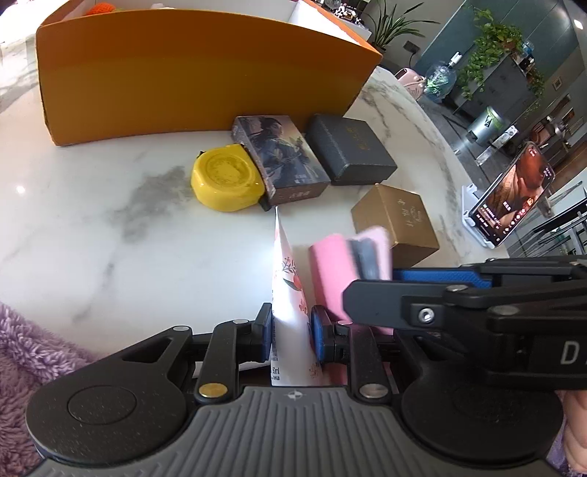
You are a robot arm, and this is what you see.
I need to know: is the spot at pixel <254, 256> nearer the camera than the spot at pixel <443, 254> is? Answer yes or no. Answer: Yes.
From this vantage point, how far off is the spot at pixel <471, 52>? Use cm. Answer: 161 centimetres.
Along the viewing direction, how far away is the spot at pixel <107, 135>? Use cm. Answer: 18 centimetres.
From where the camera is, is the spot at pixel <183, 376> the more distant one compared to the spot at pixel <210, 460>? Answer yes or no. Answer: Yes.
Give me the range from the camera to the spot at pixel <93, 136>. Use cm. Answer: 17 centimetres.
